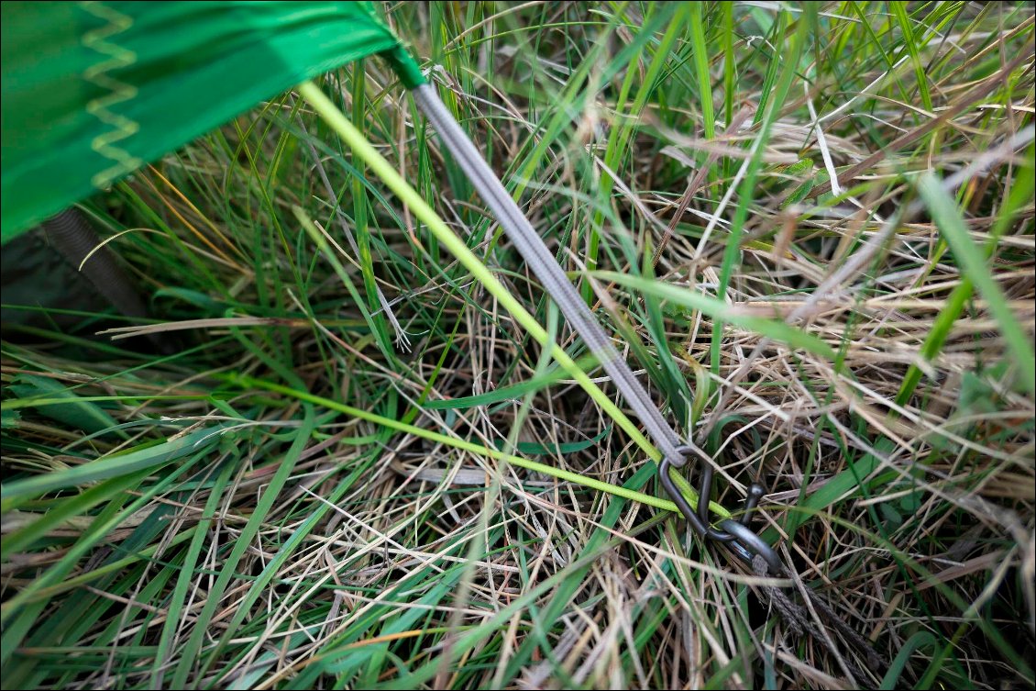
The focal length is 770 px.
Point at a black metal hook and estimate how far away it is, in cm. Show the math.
Location: (727, 526)
Edge pixels: (662, 462), (782, 570)
Span in the image = √((782 - 662)² + (570 - 462)²) = 161 px
True span ≈ 6.5 cm
Depth = focal length · true span / span in the image = 770 · 6.5 / 161 = 31.1 cm
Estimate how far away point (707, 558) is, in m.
0.318
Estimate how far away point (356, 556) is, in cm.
34.7
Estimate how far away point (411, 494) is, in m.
0.386
